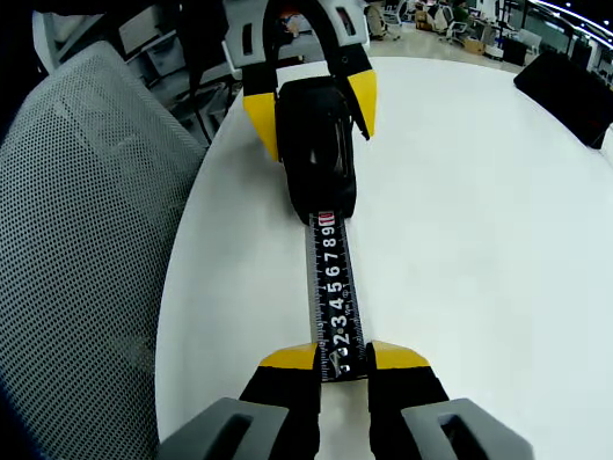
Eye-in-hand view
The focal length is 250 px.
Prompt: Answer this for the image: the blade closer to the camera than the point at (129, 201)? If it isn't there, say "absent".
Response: yes

